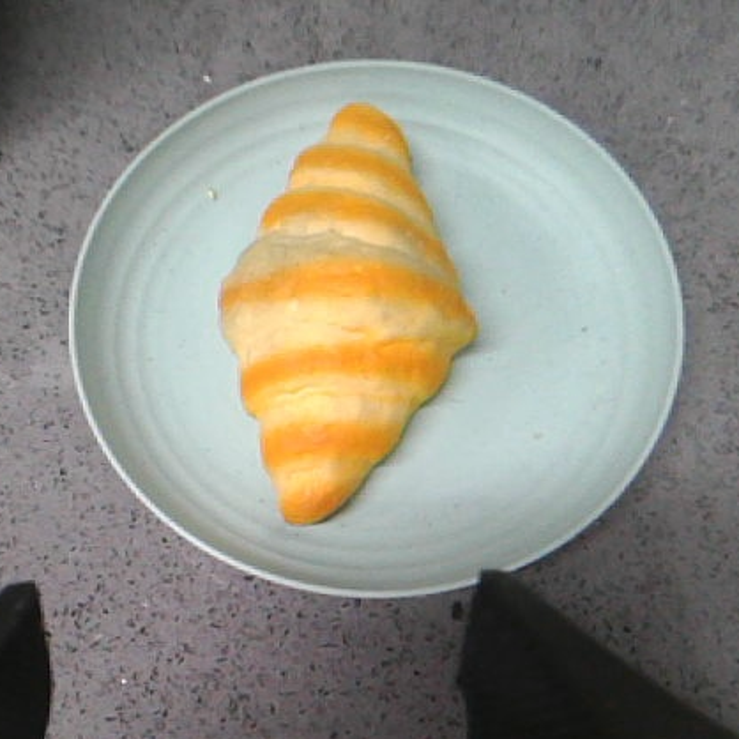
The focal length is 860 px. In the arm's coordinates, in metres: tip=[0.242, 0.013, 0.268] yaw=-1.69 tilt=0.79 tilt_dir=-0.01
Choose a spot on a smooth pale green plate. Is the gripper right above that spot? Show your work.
Smooth pale green plate: pixel (545, 419)
Going straight down, the gripper lands at: (329, 728)
Error right in the picture ≈ 0.079 m
Error up in the picture ≈ 0.095 m
Picture right, in the arm's axes = (cos(yaw), sin(yaw)) = (cos(-1.69), sin(-1.69)) = (-0.119, -0.993)
Picture up, in the arm's axes = (-sin(yaw), cos(yaw)) = (0.993, -0.119)
Move = error right * picture right + error up * picture up = 0.079 * (-0.119, -0.993) + 0.095 * (0.993, -0.119) = (0.085, -0.090) m
Target = tip + move = (0.242, 0.013) + (0.085, -0.090) = (0.327, -0.077) m
Distance to move = sqrt(0.085^2 + (-0.090)^2) = 0.124 m
Lined up (within 0.02 m)? 0.124 >= 0.02, so no
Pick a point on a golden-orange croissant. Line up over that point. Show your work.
Golden-orange croissant: pixel (349, 319)
Going straight down, the gripper lands at: (329, 728)
Error right in the picture ≈ 0.016 m
Error up in the picture ≈ 0.114 m
Picture right, in the arm's axes = (cos(yaw), sin(yaw)) = (cos(-1.69), sin(-1.69)) = (-0.119, -0.993)
Picture up, in the arm's axes = (-sin(yaw), cos(yaw)) = (0.993, -0.119)
Move = error right * picture right + error up * picture up = 0.016 * (-0.119, -0.993) + 0.114 * (0.993, -0.119) = (0.111, -0.029) m
Target = tip + move = (0.242, 0.013) + (0.111, -0.029) = (0.353, -0.016) m
Distance to move = sqrt(0.111^2 + (-0.029)^2) = 0.115 m
Already lined up (within 0.02 m)? 0.115 >= 0.02, so no
